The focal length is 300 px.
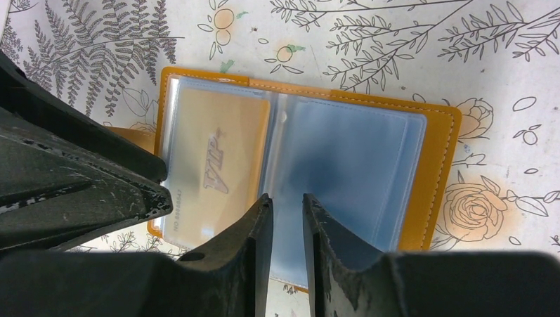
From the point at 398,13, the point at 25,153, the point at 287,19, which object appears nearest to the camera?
the point at 25,153

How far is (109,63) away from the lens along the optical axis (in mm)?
206

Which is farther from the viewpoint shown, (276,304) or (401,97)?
(276,304)

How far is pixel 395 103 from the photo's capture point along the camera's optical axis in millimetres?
137

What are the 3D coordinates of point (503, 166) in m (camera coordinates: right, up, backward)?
(0.093, -0.003, -0.122)

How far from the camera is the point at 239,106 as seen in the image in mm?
155

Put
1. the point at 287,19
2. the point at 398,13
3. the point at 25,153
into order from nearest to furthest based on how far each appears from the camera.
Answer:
the point at 25,153, the point at 398,13, the point at 287,19

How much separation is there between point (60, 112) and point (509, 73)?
0.20 m

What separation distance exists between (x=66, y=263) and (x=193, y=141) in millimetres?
135

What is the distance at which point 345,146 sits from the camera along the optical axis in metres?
0.14

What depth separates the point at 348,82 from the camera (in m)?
0.14

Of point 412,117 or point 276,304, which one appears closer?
point 412,117

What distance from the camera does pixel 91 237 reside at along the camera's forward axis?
5.16 inches

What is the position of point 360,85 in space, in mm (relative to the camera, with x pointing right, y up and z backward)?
(38, 35, -143)

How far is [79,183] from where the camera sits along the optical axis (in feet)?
0.41

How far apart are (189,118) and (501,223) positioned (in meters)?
0.16

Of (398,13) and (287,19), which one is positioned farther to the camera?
(287,19)

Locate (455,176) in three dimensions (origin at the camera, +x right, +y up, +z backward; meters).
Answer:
(0.077, -0.008, -0.130)

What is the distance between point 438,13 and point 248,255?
0.415ft

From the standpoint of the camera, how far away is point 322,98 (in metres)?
0.15

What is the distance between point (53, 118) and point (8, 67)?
2.7 cm

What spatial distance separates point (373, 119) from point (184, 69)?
0.375 feet

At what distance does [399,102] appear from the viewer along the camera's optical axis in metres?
0.14
